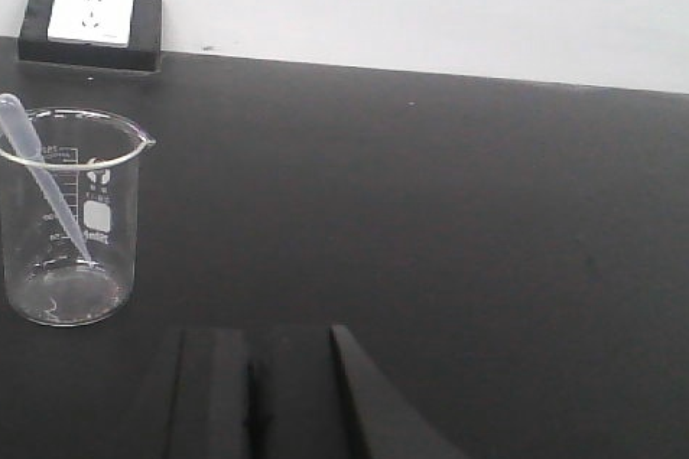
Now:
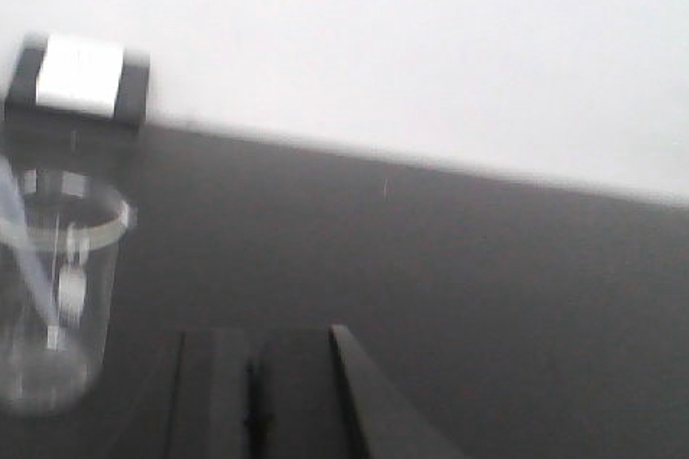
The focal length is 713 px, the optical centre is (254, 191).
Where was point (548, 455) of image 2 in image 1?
[586, 353]
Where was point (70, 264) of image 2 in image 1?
[93, 194]
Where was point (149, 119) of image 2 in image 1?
[165, 51]
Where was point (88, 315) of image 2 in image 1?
[116, 238]
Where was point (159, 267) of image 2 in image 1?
[184, 195]
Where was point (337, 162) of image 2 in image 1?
[359, 81]
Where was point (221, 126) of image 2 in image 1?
[238, 53]
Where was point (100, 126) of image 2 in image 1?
[115, 60]
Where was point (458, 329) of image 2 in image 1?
[490, 238]
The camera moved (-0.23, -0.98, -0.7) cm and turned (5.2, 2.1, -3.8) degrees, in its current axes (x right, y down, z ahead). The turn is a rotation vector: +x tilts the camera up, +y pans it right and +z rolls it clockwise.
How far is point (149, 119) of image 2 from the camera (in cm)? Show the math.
Match in image 1: (165, 51)
Lens distortion: small
Without the rotation = (165, 51) rotated by (-5.2, -2.1, 3.8) degrees = (147, 110)
Disparity in y = 110 - 119 = -9 px, too small to triangulate
Depth by eye: about 87.3 cm
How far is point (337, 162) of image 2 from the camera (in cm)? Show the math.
Match in image 1: (359, 81)
Lens distortion: small
Without the rotation = (359, 81) rotated by (-5.2, -2.1, 3.8) degrees = (336, 153)
Disparity in y = 153 - 162 = -9 px, too small to triangulate
Depth by eye: about 84.6 cm
